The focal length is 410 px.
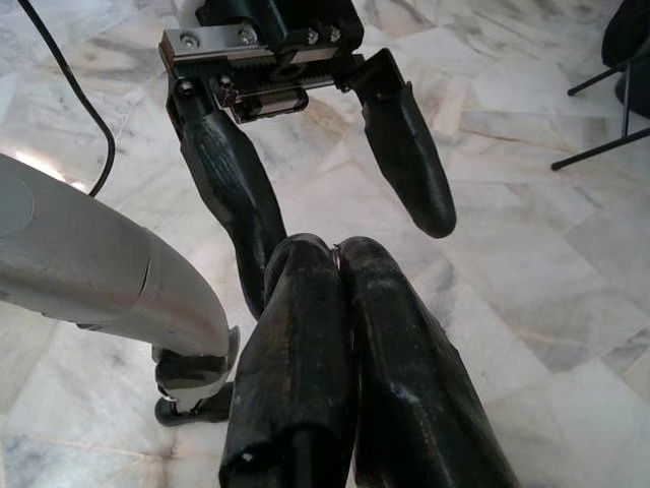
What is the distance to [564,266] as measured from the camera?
3.292ft

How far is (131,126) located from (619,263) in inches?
53.78

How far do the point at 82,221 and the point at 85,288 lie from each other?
0.148 feet

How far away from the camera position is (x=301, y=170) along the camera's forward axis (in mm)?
1112

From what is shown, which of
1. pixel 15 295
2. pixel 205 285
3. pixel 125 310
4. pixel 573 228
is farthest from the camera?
pixel 573 228

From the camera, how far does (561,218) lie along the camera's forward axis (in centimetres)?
107.9

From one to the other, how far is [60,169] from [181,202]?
0.36m

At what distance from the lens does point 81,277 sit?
0.879ft

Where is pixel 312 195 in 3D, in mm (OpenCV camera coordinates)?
(-32, -125, 1068)

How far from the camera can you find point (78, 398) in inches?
30.51

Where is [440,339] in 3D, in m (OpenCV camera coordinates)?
(0.019, 0.015, 0.065)

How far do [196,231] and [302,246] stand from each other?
3.159ft

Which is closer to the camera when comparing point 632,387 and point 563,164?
point 632,387

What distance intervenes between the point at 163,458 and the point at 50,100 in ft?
3.53

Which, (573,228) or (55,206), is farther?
(573,228)

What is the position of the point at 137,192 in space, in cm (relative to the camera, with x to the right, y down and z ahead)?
(-48.3, -13.2, 104.8)

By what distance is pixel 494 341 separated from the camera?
0.90 meters

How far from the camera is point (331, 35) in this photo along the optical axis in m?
0.15

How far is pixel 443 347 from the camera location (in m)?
0.06

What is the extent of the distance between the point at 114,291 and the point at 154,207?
0.80 metres

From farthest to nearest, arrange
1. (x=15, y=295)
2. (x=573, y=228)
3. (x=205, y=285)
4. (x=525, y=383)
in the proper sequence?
(x=573, y=228)
(x=525, y=383)
(x=205, y=285)
(x=15, y=295)

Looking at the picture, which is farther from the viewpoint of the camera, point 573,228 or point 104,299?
point 573,228

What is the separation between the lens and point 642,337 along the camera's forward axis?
3.031 feet
